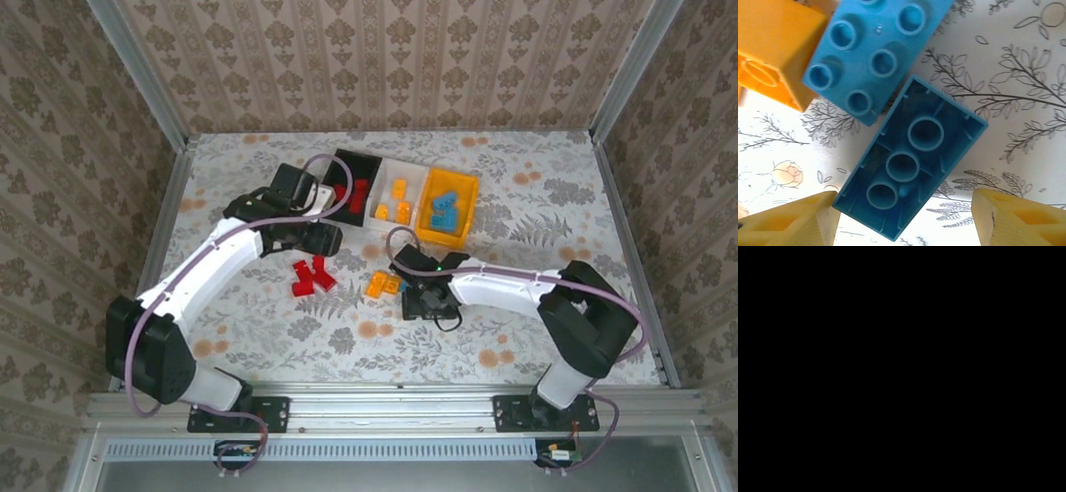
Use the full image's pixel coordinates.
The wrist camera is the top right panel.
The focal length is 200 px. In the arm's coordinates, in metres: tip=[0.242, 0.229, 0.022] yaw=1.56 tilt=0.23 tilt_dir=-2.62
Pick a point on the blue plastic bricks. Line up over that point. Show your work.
Blue plastic bricks: at (907, 164)
Where the gripper would land: (906, 199)
Error right in the picture ≈ 0.002 m
Error up in the picture ≈ 0.020 m
Picture right, in the arm's axes = (cos(yaw), sin(yaw)) = (cos(1.56), sin(1.56)) = (0.011, 1.000)
Picture up, in the arm's axes = (-sin(yaw), cos(yaw)) = (-1.000, 0.011)
Move = error right · picture right + error up · picture up = 0.002 · (0.011, 1.000) + 0.020 · (-1.000, 0.011) = (-0.020, 0.002) m
New position = tip + move = (0.242, 0.229) + (-0.020, 0.002) = (0.222, 0.231) m
Length of the move = √((-0.020)² + 0.002²) = 0.02010 m
Lined up before the move (within 0.02 m)? 0.02010 ≥ 0.02, so no
